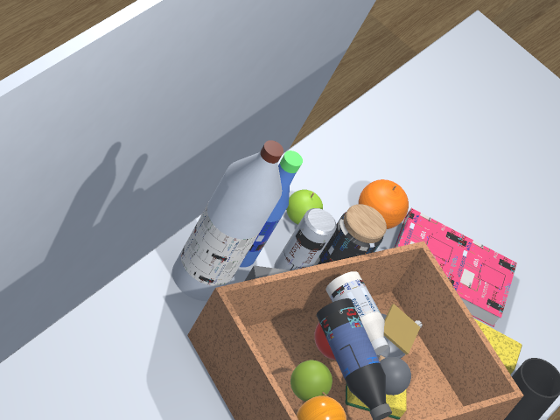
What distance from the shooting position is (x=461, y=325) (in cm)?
300.0

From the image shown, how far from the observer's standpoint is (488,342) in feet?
9.739

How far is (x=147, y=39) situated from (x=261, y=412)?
1.900 ft

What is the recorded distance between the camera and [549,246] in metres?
3.347

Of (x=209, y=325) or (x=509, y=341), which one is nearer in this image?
(x=209, y=325)

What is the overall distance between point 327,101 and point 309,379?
5.970 feet

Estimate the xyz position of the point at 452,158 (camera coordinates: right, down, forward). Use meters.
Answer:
(0.302, -0.089, 3.395)

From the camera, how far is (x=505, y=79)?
11.791ft

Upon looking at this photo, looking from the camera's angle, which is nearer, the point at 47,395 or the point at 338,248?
the point at 47,395

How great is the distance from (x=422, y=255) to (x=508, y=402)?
28.2cm

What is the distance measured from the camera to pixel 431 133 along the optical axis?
3417 millimetres

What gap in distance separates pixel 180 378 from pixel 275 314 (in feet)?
0.677

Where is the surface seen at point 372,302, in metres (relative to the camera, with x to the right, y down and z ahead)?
(0.138, 0.138, 2.910)

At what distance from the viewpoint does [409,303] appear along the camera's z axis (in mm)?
3095

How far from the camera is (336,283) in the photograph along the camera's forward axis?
2.918 m

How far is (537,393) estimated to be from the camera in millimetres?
2959

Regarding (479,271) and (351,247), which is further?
(479,271)
